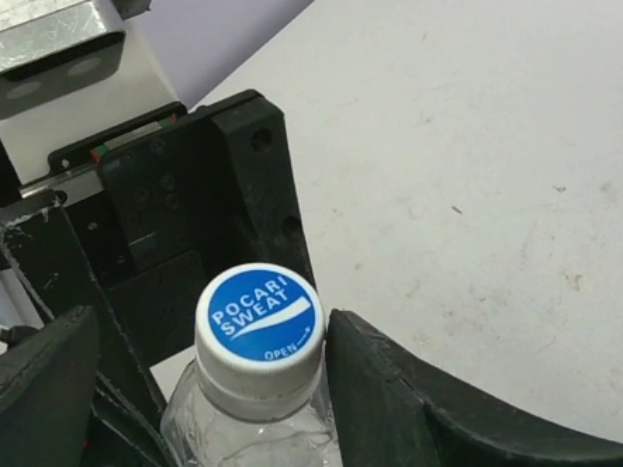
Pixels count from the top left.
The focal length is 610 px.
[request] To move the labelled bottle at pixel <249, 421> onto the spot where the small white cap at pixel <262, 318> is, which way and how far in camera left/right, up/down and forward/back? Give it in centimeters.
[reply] Right 0.2 cm, up 2.6 cm, back 1.0 cm
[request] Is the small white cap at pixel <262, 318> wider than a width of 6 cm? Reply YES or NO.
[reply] NO
